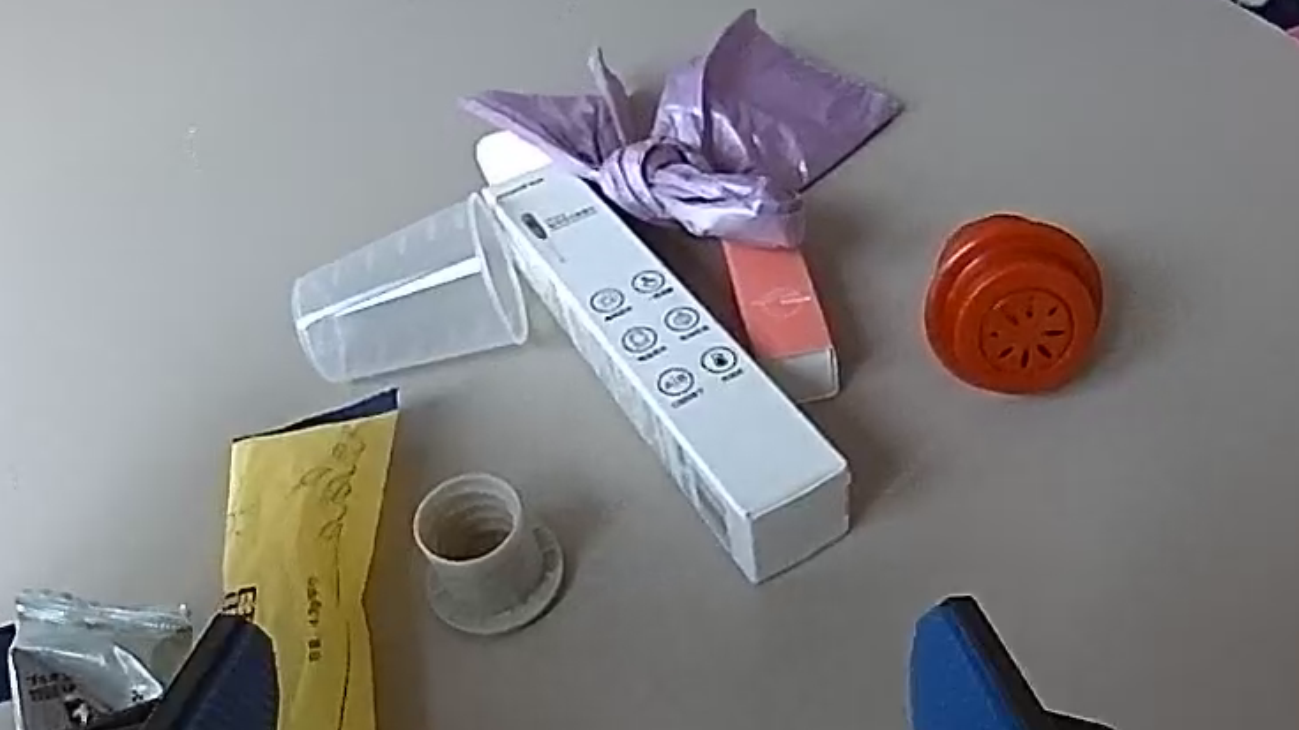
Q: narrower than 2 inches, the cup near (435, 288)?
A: Yep.
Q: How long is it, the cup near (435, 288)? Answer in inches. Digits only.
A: 2.4
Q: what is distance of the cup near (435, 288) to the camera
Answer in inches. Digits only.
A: 11.2
